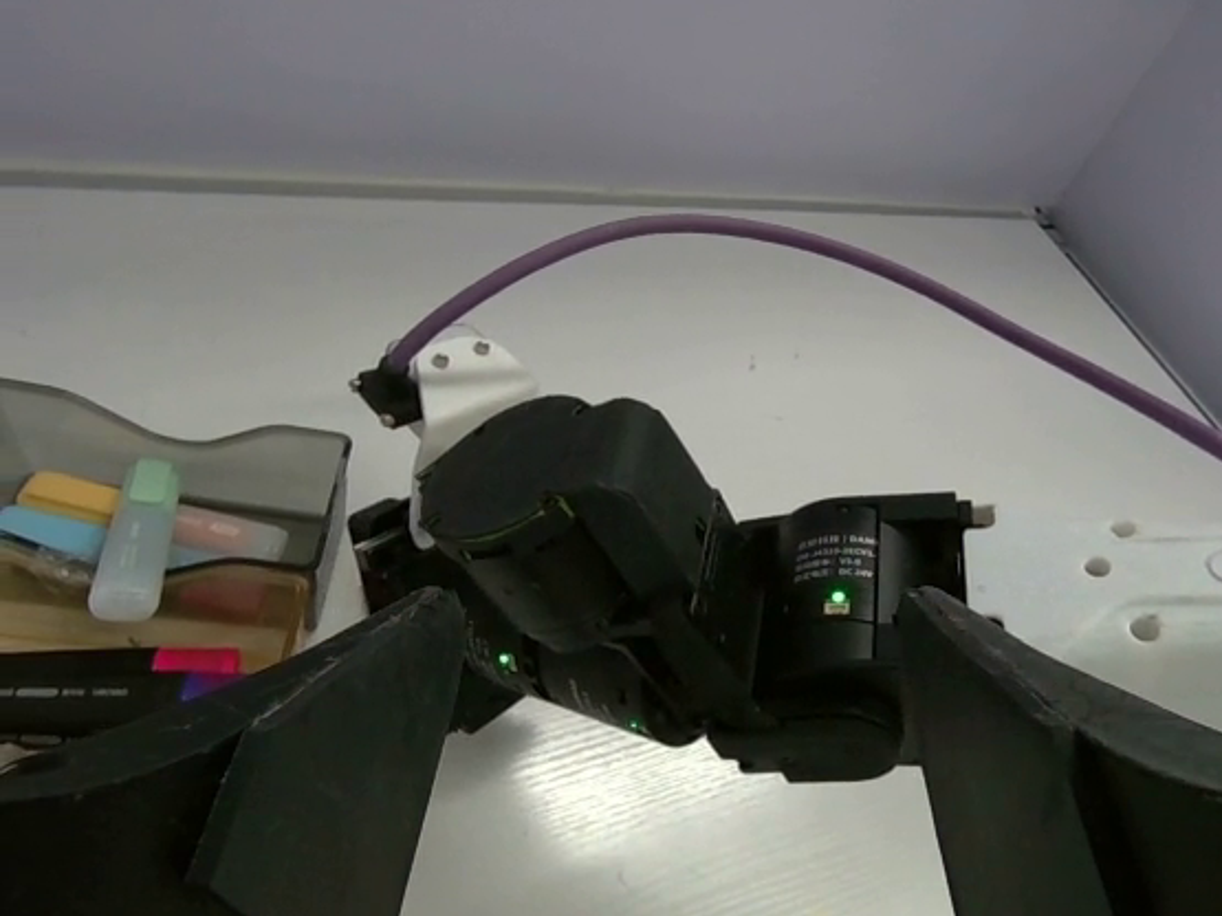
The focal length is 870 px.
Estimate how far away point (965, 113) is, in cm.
83.3
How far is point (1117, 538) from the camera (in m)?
0.247
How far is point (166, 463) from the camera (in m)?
0.411
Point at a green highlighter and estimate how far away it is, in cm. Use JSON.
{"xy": [137, 538], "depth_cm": 36.2}
